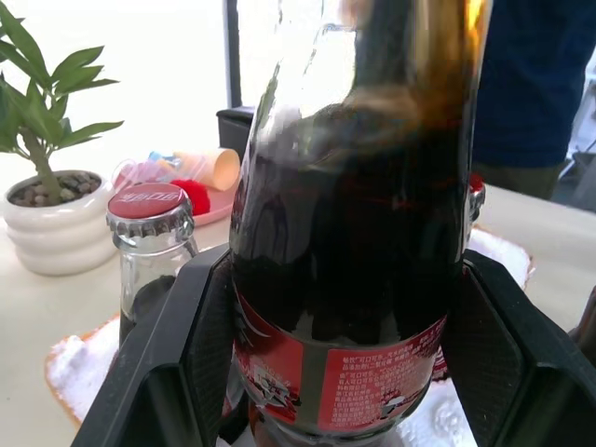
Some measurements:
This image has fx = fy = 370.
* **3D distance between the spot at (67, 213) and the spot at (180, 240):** 283 millimetres
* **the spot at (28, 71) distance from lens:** 350 millimetres
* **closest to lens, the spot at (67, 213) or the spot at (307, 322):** The spot at (307, 322)
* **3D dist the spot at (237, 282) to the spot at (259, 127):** 32 millimetres
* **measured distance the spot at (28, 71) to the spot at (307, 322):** 419 millimetres
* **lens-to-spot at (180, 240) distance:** 148 millimetres
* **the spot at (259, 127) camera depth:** 71 millimetres
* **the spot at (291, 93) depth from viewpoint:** 66 millimetres
